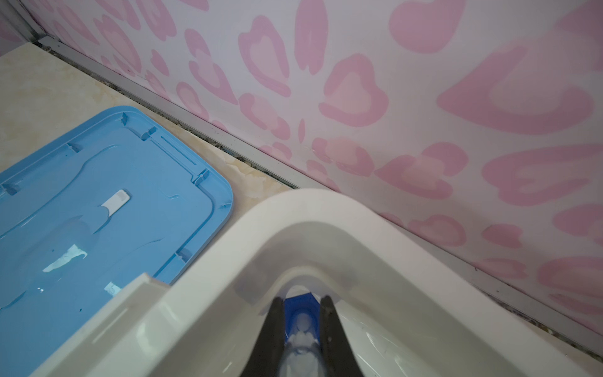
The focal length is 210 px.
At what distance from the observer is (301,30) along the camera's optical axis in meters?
0.162

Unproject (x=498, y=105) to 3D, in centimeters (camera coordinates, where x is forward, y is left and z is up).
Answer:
(13.3, -12.5, 5.0)

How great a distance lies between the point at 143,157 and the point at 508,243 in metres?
0.430

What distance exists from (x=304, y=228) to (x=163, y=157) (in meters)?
0.275

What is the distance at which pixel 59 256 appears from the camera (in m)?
0.224

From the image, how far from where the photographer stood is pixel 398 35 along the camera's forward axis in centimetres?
13.3

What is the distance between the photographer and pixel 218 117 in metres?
0.320

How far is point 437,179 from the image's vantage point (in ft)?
0.647

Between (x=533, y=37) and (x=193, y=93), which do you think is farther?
(x=193, y=93)

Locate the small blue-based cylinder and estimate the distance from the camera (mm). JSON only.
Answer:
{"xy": [301, 321], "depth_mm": 80}

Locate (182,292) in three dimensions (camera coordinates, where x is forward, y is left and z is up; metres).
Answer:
(0.065, 0.036, -0.030)

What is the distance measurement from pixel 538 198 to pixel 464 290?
16.2 cm

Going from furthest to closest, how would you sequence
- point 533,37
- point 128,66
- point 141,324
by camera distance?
point 128,66 > point 533,37 > point 141,324

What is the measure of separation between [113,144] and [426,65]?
1.206ft

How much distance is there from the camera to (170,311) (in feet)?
0.204

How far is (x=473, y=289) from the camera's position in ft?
0.225

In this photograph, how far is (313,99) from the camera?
0.670 ft

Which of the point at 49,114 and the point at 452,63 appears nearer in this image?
the point at 452,63
